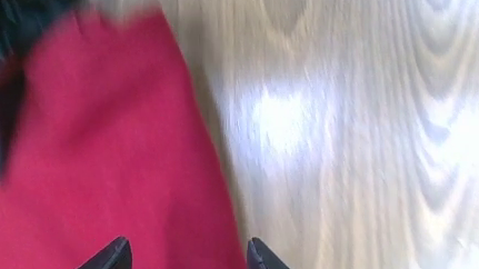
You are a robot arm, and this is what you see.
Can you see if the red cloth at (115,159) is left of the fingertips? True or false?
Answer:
true
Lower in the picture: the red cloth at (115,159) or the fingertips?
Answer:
In the picture, the fingertips appear lower than the red cloth at (115,159).
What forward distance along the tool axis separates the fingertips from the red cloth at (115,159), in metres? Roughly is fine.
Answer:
Still 0.07 metres.
